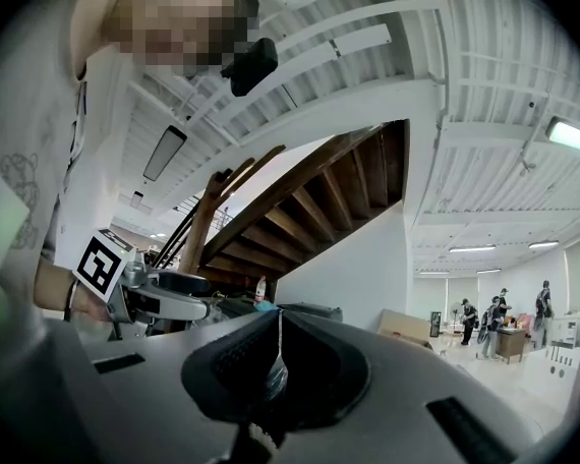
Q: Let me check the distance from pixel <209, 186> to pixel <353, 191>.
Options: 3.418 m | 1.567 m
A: 1.567 m
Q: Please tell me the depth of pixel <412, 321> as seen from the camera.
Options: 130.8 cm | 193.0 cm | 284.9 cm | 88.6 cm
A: 130.8 cm
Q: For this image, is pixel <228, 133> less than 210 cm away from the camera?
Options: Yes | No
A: Yes
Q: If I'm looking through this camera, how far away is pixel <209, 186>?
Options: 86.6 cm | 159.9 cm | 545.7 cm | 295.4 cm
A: 159.9 cm
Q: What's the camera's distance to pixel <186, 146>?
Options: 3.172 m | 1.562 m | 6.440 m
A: 1.562 m
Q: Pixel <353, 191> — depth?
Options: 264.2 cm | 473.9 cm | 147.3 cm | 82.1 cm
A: 147.3 cm
